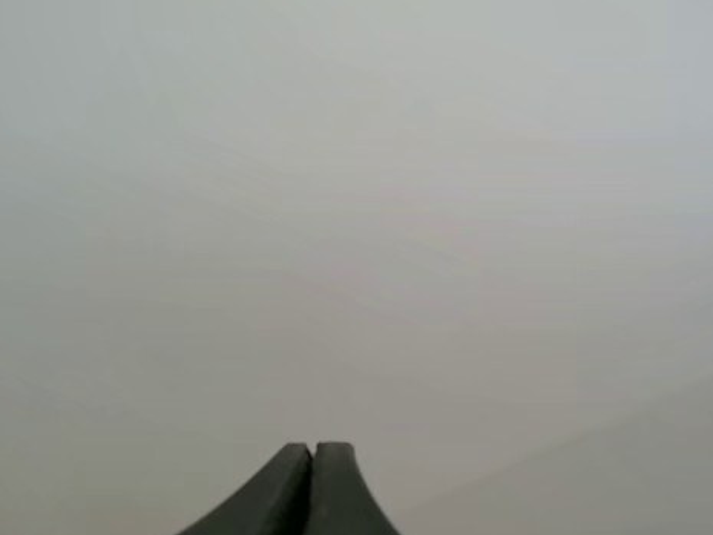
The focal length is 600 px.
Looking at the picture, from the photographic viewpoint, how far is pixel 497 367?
43.7cm

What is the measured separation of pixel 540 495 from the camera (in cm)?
45.5

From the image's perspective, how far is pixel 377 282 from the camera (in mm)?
436

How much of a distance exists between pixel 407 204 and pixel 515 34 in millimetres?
131

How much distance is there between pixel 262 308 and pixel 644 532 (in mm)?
352

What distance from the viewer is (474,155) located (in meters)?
0.41

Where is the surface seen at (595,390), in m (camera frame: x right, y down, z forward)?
(0.179, 0.092, 0.431)

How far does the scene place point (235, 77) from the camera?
1.378 feet

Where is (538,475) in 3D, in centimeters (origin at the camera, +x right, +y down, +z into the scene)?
(14.4, 16.4, 45.1)

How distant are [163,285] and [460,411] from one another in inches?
9.71

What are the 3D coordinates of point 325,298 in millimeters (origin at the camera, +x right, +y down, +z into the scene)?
(-22, 23, 444)

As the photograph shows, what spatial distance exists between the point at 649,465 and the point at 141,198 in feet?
1.42

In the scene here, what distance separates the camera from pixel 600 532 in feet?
1.49

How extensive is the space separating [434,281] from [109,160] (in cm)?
25.2

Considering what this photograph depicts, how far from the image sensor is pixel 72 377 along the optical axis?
19.20 inches

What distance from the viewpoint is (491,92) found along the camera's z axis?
39.9cm

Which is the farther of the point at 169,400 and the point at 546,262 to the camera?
the point at 169,400

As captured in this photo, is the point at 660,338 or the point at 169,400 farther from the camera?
the point at 169,400

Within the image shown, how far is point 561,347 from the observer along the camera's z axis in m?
0.43

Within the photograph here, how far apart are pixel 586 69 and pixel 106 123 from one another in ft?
1.09
